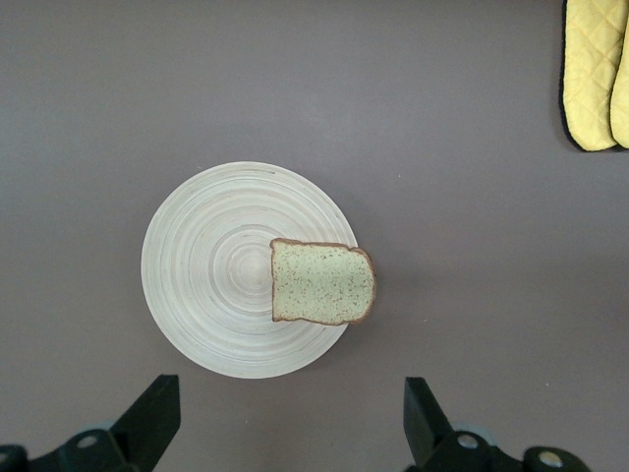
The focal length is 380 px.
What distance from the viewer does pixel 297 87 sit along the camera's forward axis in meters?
0.519

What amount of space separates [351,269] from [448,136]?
22.9 centimetres

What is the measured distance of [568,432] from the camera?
0.575 meters

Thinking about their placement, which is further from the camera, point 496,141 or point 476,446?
point 496,141

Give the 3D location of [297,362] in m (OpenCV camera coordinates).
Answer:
(-0.029, 0.172, 0.537)

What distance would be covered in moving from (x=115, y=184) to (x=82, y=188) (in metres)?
0.049

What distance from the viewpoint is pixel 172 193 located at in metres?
0.504

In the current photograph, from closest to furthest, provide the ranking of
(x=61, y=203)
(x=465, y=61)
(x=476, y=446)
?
(x=476, y=446) → (x=465, y=61) → (x=61, y=203)

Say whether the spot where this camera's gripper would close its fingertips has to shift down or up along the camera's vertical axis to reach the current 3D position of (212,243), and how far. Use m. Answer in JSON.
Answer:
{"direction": "up", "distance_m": 0.058}

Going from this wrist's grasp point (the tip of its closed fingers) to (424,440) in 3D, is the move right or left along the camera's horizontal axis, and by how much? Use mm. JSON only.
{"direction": "right", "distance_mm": 44}

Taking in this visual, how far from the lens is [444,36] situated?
19.92 inches

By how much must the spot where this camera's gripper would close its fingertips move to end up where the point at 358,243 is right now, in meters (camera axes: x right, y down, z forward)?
(0.069, -0.058, 0.383)

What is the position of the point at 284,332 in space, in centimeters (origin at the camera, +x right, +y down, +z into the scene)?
(-4.7, 13.2, 54.5)

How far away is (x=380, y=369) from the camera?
56.9 cm

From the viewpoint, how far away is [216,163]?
0.537 m

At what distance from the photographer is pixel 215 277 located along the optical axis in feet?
1.788

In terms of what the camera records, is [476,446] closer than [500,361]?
Yes

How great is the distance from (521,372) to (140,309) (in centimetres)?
57.7

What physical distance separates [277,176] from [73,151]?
0.299m

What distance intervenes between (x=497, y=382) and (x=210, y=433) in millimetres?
445

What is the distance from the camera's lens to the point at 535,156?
523 mm

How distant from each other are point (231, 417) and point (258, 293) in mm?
206

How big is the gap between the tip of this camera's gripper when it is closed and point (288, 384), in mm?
443

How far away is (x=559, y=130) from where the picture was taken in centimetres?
51.8

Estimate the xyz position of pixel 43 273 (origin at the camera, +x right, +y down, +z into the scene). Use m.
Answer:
(-0.406, 0.050, 0.559)

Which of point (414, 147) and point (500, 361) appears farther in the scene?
point (500, 361)

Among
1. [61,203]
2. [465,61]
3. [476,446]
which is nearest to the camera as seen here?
[476,446]
